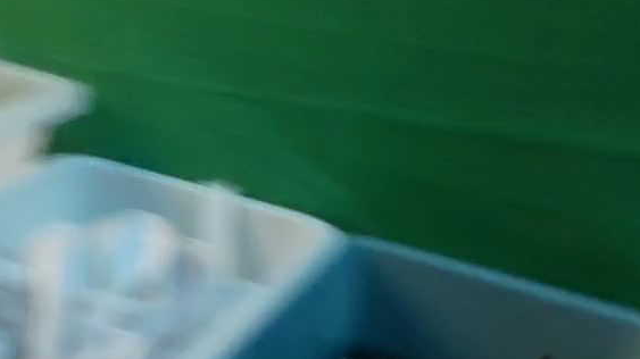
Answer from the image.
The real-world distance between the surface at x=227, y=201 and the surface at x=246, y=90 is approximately 81 mm.
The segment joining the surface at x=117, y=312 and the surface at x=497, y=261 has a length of 258 mm.
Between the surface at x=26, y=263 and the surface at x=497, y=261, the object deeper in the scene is the surface at x=497, y=261.
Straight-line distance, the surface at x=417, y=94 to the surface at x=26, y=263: 266 mm.
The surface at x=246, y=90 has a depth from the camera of 707 mm.
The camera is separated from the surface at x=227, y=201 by 681 mm.
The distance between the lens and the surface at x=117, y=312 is 559 mm.
